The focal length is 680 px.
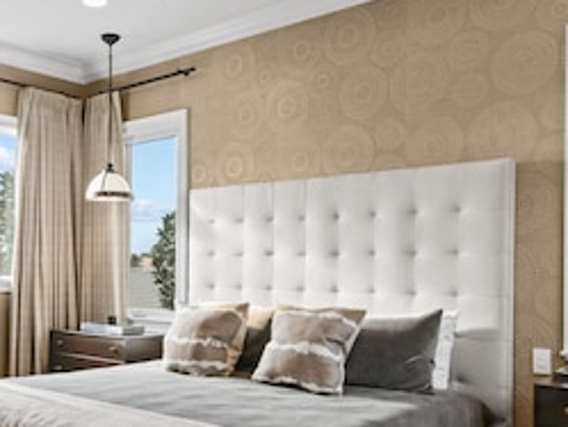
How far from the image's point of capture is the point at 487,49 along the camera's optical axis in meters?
3.69

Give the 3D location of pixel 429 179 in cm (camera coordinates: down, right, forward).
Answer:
(-16, 72, 370)

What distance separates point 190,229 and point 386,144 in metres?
1.48

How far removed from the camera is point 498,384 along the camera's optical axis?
342 centimetres

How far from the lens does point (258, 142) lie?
14.7ft

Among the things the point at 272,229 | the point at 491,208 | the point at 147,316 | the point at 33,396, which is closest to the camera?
the point at 33,396

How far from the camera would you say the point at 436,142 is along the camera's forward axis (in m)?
3.79

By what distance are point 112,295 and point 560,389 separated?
3247 mm

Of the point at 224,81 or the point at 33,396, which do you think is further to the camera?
the point at 224,81

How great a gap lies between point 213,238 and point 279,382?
1.59 metres

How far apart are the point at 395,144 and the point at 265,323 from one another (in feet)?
3.97

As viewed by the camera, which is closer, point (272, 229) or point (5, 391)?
point (5, 391)

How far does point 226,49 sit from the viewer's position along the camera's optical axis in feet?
15.4

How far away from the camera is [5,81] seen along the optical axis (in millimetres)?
4815

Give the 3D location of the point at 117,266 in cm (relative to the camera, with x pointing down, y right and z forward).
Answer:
(41, -130, 509)

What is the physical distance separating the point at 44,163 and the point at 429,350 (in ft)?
10.4

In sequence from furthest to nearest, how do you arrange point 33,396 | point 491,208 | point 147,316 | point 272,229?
point 147,316, point 272,229, point 491,208, point 33,396

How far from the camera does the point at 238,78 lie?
4617 millimetres

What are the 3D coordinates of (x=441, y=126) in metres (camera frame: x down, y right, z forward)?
(-0.43, 0.78, 3.78)

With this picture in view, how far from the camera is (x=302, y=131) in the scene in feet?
14.0

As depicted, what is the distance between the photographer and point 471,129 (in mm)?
3693

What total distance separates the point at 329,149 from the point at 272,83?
25.0 inches
